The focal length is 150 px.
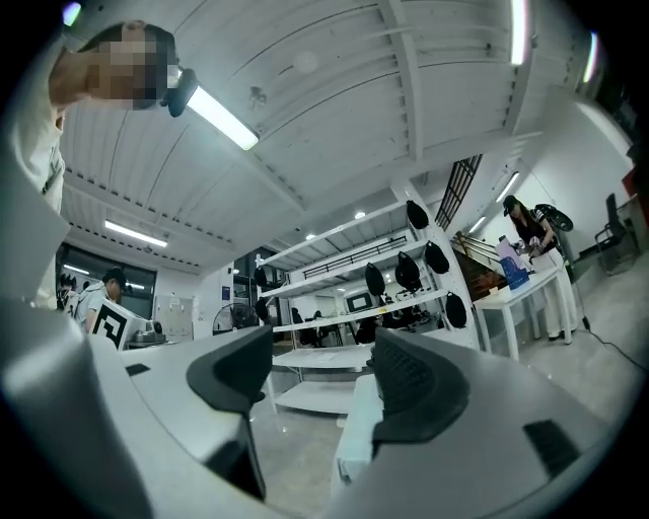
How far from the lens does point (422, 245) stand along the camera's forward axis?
44.67 inches

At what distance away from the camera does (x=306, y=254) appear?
201.2cm

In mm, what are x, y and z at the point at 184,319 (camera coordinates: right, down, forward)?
(-3317, 1559, 2796)

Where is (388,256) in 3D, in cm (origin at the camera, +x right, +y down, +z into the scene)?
(57.2, 1.4, 124.3)

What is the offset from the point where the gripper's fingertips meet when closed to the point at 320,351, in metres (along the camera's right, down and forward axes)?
(-0.002, 1.125, 1.595)

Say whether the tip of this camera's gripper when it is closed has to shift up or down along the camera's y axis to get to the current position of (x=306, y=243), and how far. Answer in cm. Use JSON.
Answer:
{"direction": "up", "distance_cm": 18.3}

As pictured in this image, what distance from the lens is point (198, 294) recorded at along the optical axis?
358.5cm

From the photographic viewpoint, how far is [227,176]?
1757mm

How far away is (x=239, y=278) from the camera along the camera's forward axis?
5.36 meters

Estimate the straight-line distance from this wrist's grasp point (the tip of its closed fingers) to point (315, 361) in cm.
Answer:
155.3

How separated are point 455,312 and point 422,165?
6.890 ft

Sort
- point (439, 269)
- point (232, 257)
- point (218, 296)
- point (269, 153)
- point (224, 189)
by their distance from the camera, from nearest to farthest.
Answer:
point (439, 269) → point (269, 153) → point (224, 189) → point (232, 257) → point (218, 296)

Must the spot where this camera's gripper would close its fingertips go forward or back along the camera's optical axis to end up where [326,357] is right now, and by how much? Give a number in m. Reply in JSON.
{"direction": "forward", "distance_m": 1.298}

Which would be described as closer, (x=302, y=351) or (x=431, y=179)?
(x=302, y=351)

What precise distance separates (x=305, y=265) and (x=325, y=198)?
115.0 centimetres

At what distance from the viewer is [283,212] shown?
270.7 cm

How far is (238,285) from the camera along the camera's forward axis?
206.92 inches

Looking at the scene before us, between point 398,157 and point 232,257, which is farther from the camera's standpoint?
point 232,257

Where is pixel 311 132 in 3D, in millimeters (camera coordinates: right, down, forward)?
(-113, -1424, 1493)

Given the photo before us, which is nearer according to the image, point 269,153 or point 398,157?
point 269,153

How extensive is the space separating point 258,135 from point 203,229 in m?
2.35

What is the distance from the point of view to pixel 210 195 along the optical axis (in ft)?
6.36

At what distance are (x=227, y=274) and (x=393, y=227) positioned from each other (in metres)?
5.24

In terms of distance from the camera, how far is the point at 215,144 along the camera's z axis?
4.312 feet

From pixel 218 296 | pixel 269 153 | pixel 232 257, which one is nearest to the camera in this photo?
pixel 269 153

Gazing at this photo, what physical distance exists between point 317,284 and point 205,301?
3935 millimetres

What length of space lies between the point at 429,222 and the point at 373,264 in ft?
2.02
